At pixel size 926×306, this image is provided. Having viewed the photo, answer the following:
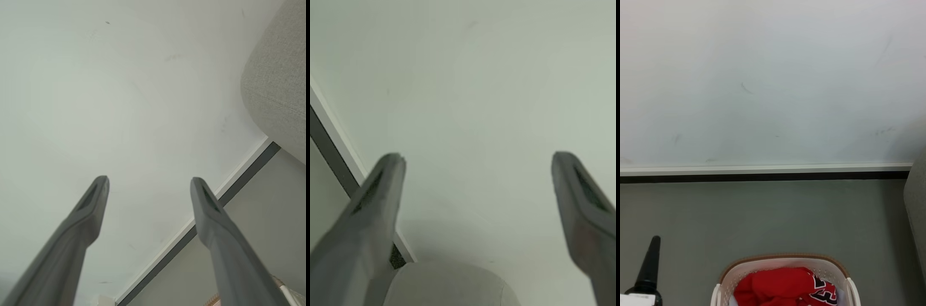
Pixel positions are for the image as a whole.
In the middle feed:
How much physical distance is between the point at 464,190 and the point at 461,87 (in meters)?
0.24

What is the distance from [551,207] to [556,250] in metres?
0.13

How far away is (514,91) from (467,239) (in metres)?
0.39

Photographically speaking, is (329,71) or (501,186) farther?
(501,186)

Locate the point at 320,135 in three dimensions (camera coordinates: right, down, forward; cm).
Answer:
(-28.2, -3.5, 72.2)

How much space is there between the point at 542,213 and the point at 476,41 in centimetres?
38.9

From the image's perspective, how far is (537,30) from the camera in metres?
0.54

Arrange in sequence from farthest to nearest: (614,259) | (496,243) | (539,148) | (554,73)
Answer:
(496,243) → (539,148) → (554,73) → (614,259)

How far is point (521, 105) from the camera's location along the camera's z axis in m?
0.62

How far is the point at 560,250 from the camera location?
81.8 cm

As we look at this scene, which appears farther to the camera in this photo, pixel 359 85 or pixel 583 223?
pixel 359 85

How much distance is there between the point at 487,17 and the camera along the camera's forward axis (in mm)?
536

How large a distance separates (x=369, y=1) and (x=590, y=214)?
55.8 centimetres

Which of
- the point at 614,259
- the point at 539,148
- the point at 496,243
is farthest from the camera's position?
the point at 496,243

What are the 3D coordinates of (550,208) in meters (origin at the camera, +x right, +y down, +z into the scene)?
(0.179, 0.113, 0.746)

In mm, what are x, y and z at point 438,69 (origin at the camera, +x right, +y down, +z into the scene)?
(-40, -140, 600)

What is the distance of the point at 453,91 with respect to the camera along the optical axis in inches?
24.48

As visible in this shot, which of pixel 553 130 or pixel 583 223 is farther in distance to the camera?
pixel 553 130

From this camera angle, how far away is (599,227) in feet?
0.26

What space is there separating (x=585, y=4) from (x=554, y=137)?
0.23 meters

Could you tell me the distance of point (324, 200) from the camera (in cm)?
74.4

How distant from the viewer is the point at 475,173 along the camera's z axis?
72.4 centimetres

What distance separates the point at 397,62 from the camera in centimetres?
60.3
